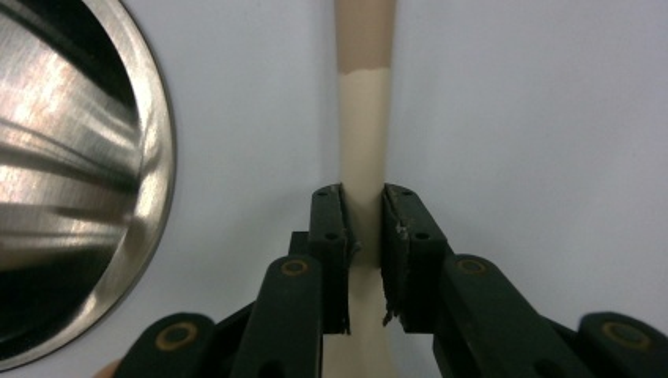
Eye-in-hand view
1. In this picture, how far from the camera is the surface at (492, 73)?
10.7 centimeters
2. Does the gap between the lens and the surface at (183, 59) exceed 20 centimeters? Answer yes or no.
No
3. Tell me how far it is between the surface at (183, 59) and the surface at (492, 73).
9.6 centimeters
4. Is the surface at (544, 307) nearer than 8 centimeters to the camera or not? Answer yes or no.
No
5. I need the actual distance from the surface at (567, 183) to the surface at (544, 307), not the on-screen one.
4.1 centimeters
